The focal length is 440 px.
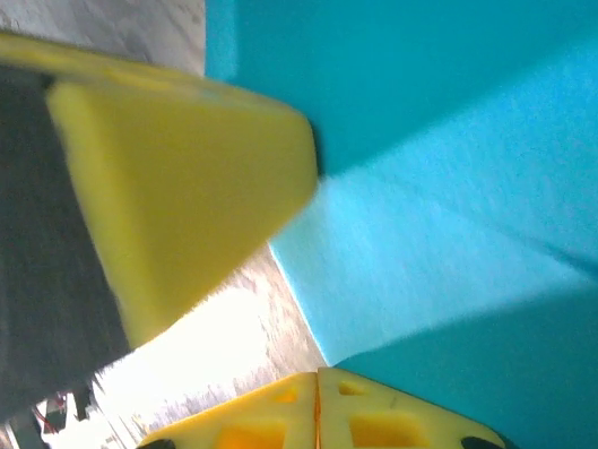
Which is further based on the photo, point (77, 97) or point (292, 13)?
point (292, 13)

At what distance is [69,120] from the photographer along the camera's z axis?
0.048 metres

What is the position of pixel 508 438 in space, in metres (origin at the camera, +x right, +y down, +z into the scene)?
(0.031, 0.032, 0.064)

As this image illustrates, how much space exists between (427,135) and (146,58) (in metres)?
0.083

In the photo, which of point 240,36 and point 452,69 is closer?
point 452,69

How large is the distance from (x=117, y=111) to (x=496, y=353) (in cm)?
5.8

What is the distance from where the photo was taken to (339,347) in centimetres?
8.8

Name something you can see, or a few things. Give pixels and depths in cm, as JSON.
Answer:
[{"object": "paper", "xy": [482, 122], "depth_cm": 5.4}]

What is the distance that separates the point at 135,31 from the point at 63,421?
0.351 metres

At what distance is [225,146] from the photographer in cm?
6.1

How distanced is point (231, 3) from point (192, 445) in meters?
0.076

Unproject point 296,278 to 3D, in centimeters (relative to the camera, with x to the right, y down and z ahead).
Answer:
(0.0, 1.1, 9.2)

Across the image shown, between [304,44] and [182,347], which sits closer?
[304,44]

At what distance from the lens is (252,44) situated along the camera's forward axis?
0.081 metres

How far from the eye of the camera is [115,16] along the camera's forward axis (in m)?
0.119

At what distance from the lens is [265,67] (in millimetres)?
81

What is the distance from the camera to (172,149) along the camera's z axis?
0.055 m

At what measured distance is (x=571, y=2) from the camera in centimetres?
4.4
